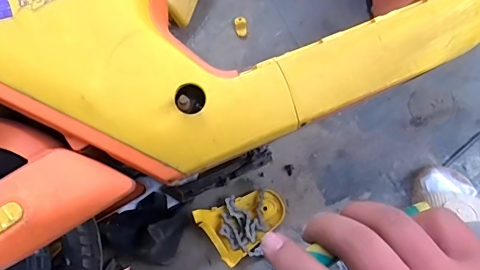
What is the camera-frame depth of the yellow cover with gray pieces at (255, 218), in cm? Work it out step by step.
Opposite edges: (210, 241), (279, 194)
Physical span parallel to the image plane ~ 15.5 cm
Span in pixels = sqrt((279 - 210)**2 + (241 - 194)**2) = 83 px
Focal length ~ 410 px
Distance = focal length * physical span / span in pixels = 410 * 15.5 / 83 = 76.6 cm
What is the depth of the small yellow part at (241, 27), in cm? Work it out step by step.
Opposite edges: (239, 16), (243, 38)
Physical span parallel to the image plane ~ 4.7 cm
Span in pixels = sqrt((243 - 239)**2 + (38 - 16)**2) = 22 px
Distance = focal length * physical span / span in pixels = 410 * 4.7 / 22 = 87.6 cm
